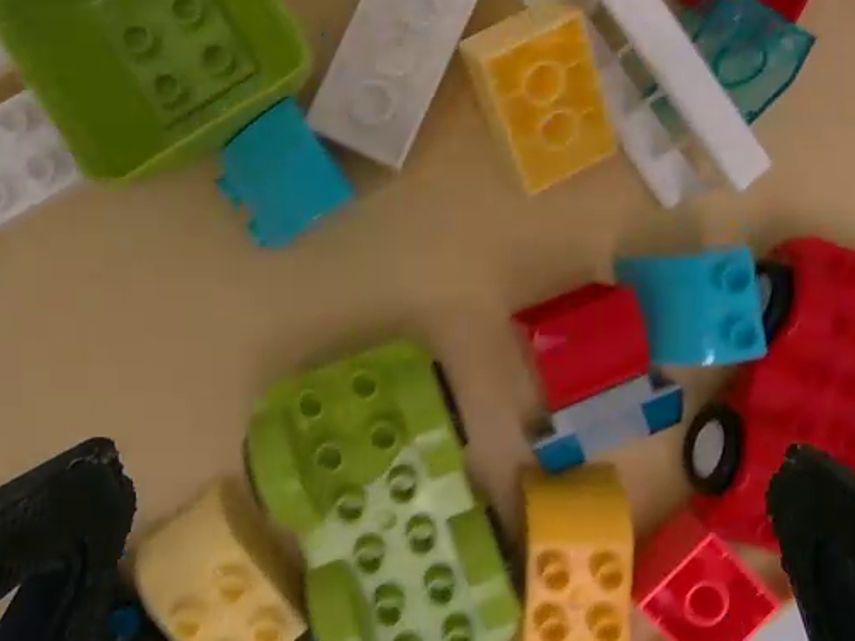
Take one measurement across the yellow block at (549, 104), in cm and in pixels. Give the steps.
Physical size ≈ 5.0 cm
Opposite edges: (515, 16), (575, 172)
Size in pixels = √((575 - 515)² + (172 - 16)²) = 167 px
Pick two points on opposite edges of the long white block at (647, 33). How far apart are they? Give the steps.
Physical size ≈ 1.3 cm
Opposite edges: (631, 44), (671, 17)
Size in pixels = √((671 - 631)² + (44 - 17)²) = 48 px
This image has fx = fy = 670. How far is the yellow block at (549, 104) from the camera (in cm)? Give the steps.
Distance = focal length × physical size / size in pixels = 670 × 5.0 / 167 = 20.1 cm
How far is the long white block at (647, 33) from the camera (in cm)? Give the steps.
Distance = focal length × physical size / size in pixels = 670 × 1.3 / 48 = 18.1 cm
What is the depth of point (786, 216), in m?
0.220
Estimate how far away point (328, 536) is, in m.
0.191
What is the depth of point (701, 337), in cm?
19.1
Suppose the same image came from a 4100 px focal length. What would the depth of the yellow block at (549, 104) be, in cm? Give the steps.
Distance = focal length × physical size / size in pixels = 4100 × 5.0 / 167 = 122.8 cm
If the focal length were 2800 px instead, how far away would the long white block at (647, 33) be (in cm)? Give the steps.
Distance = focal length × physical size / size in pixels = 2800 × 1.3 / 48 = 75.8 cm
